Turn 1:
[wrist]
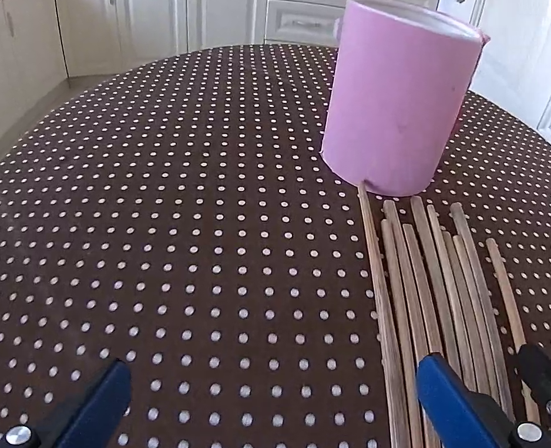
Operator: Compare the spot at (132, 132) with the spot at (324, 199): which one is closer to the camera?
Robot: spot at (324, 199)
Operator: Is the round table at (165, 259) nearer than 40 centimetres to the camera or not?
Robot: yes
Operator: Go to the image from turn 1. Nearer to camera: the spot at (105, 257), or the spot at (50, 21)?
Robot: spot at (105, 257)
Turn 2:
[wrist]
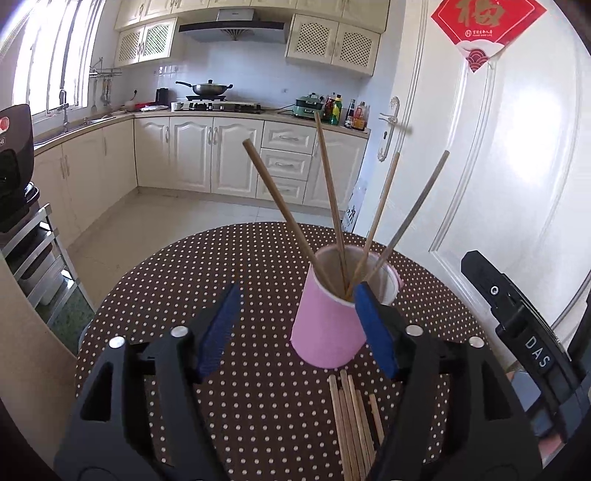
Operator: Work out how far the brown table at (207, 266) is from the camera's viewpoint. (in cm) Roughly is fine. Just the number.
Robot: 33
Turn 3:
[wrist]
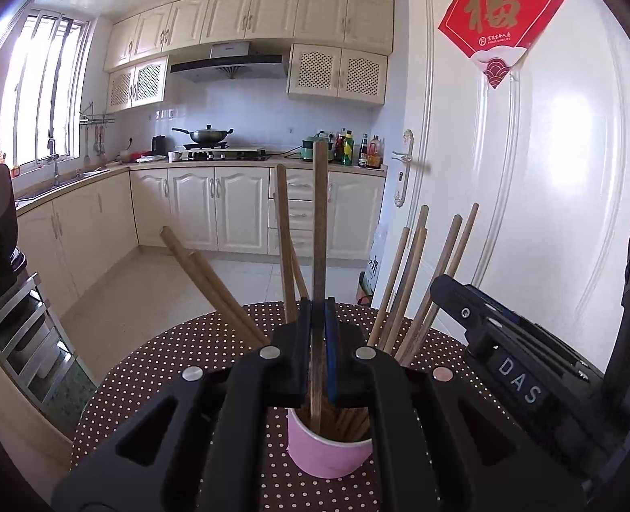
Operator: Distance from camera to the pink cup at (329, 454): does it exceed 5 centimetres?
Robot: yes
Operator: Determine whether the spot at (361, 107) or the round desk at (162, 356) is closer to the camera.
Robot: round desk at (162, 356)
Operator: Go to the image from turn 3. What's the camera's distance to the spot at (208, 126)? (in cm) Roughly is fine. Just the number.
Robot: 182
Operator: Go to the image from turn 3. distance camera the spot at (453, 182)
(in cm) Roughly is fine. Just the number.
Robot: 52
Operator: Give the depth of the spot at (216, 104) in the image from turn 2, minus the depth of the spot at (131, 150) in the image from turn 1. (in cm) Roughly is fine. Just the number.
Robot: 144
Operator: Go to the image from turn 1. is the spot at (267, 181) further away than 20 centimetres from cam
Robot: yes
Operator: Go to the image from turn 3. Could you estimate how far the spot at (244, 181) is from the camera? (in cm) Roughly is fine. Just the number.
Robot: 171
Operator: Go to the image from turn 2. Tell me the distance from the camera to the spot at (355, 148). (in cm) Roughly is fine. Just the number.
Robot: 177
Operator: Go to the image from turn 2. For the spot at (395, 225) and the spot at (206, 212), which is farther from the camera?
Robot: spot at (206, 212)
